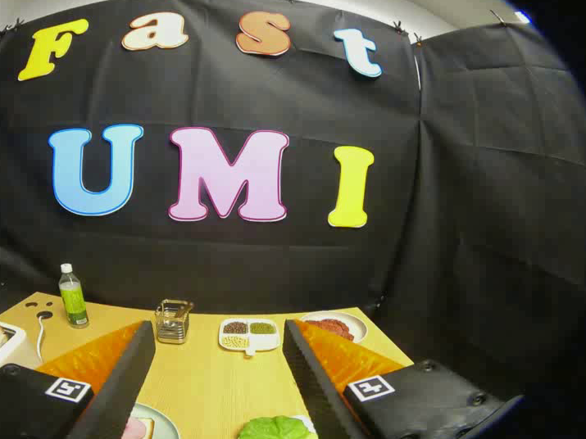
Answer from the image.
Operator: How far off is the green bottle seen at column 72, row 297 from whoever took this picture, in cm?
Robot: 48.3 centimeters.
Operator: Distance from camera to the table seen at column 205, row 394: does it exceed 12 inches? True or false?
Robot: true
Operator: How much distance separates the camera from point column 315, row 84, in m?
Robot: Point column 315, row 84 sits about 0.819 meters away.
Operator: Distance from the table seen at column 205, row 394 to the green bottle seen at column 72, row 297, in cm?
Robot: Looks like 43.7 centimeters.
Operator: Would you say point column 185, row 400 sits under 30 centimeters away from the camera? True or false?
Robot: false
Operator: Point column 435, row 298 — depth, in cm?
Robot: Roughly 93.0 centimeters.
